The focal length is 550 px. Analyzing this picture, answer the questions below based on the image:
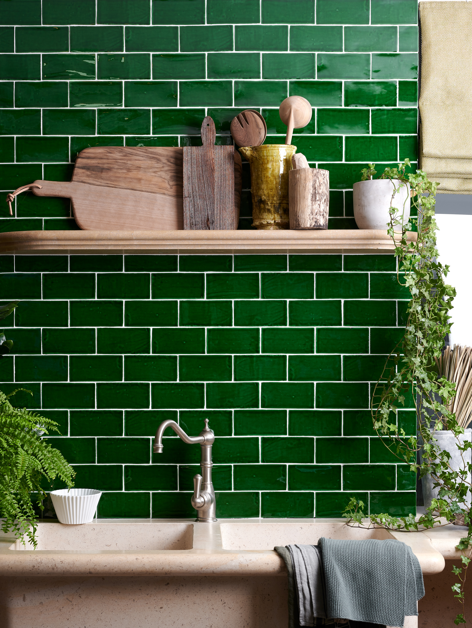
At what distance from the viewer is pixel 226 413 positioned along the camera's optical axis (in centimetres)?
176

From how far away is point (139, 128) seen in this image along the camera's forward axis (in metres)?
1.77

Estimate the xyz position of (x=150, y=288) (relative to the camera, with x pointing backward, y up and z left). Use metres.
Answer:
(-1.76, 0.08, 0.27)

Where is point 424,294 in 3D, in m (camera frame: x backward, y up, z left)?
(-1.62, 0.06, -0.55)

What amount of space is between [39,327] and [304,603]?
1.12 m

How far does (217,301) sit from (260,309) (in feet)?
0.46

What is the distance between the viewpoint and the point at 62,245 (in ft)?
5.31

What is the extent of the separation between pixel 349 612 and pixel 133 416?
838 mm

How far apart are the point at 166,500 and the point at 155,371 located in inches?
16.0

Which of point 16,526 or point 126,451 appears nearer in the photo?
point 16,526

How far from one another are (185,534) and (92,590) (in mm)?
331

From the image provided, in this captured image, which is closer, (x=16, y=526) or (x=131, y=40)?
(x=16, y=526)

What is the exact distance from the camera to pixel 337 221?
1772mm

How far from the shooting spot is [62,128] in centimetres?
176

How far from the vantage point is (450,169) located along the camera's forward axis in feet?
5.97

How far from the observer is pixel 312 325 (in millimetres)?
1771

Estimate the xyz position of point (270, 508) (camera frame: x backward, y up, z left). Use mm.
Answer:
(-1741, -613, -108)

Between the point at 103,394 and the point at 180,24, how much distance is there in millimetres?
1198

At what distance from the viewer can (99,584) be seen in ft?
4.62

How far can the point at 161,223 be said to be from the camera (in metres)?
1.74
